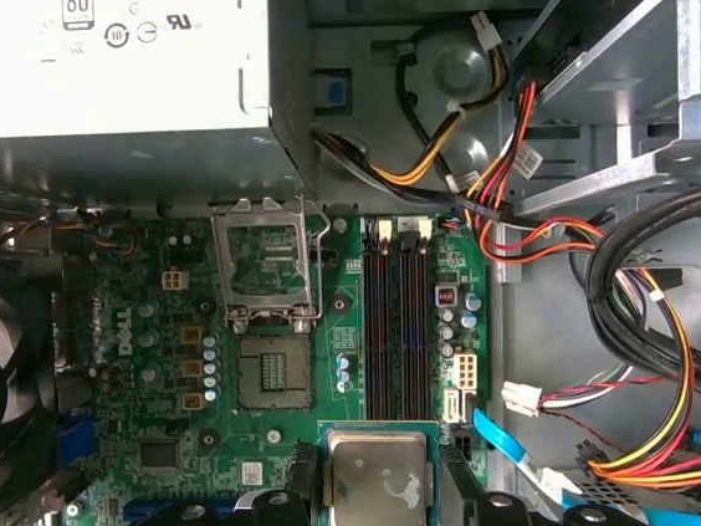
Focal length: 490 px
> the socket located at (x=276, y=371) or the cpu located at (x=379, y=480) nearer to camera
the cpu
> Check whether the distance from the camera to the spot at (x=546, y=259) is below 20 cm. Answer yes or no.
no
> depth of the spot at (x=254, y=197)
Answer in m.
0.252 m
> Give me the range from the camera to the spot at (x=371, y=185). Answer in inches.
11.1 in
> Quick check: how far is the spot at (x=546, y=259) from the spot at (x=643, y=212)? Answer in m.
0.090 m
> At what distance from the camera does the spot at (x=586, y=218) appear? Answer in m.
0.253 m
